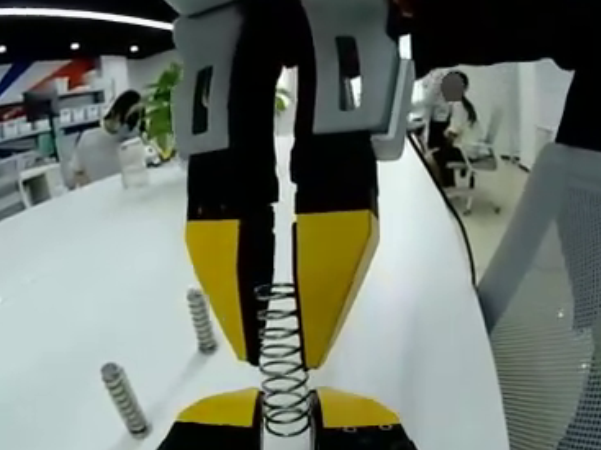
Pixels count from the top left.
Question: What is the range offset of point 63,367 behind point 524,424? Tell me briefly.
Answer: About 6.0 centimeters.

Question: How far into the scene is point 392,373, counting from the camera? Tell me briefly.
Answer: About 23.2 centimeters from the camera.

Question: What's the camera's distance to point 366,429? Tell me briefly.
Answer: Depth: 7.6 centimeters.

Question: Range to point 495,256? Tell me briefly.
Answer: Roughly 32.2 centimeters.

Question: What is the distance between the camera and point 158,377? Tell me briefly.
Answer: Estimated at 23.7 centimeters.

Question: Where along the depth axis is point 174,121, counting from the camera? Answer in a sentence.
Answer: Point 174,121 sits about 11.4 centimeters away.

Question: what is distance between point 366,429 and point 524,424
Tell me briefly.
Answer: Around 19.7 centimeters.

